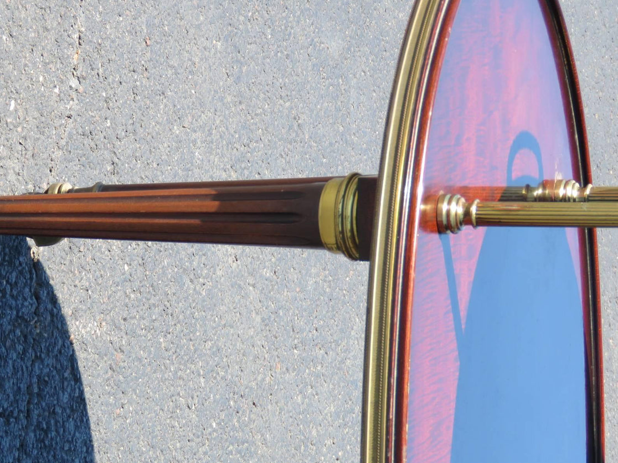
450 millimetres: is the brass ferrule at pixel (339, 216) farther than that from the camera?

yes

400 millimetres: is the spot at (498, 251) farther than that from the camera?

yes

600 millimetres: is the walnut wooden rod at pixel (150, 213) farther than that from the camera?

yes

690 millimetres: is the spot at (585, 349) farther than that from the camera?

yes

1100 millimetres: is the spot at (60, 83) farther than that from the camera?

yes

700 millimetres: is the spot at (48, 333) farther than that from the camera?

yes

